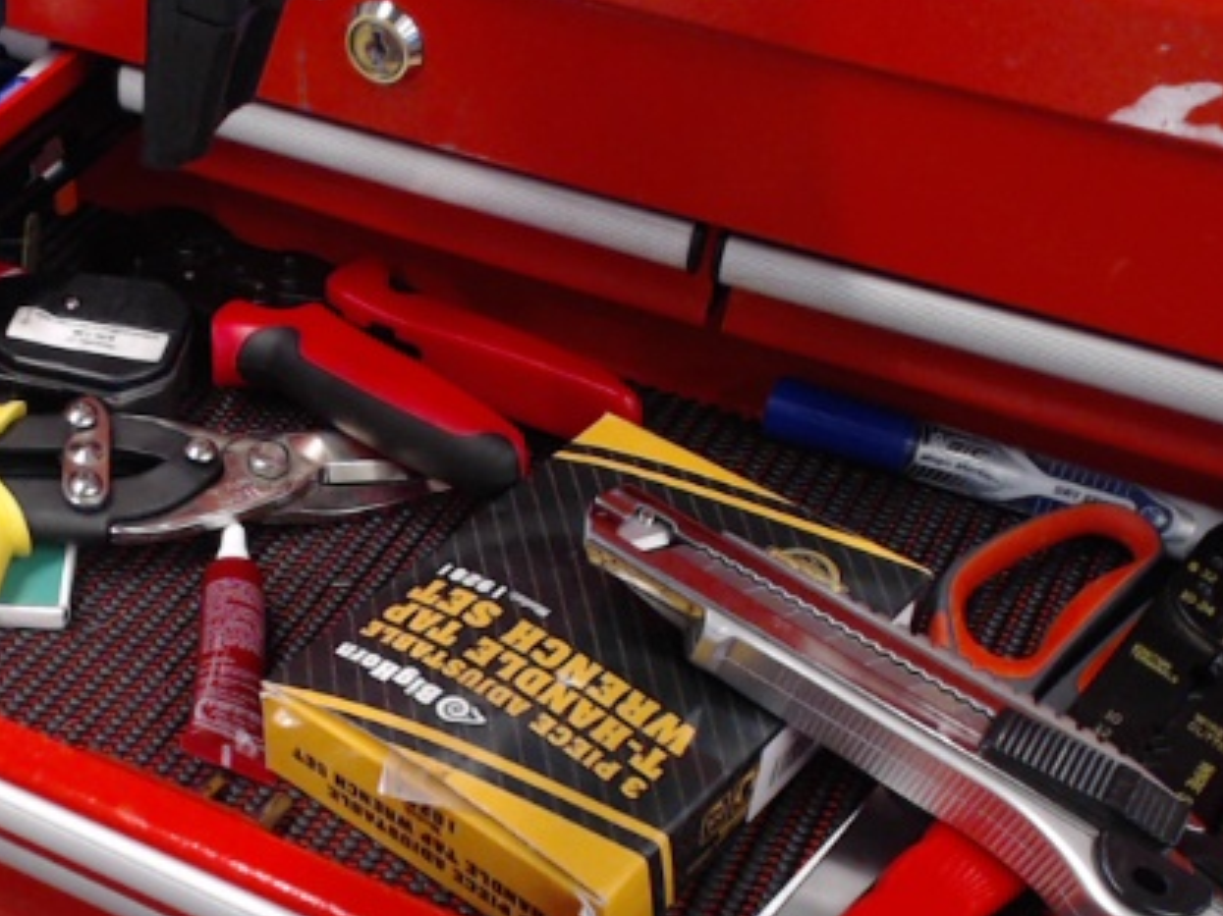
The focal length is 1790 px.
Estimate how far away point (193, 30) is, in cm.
29.4
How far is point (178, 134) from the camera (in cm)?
31.3
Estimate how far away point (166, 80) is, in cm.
30.5
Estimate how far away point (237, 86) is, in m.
0.328
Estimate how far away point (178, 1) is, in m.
0.291
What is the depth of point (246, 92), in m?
0.328
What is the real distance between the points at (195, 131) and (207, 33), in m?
0.021
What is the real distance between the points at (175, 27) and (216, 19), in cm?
0.9
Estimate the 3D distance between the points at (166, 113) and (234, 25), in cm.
2.4
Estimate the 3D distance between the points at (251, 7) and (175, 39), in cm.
1.4
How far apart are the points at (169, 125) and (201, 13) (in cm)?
2.5
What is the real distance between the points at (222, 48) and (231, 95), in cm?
3.2
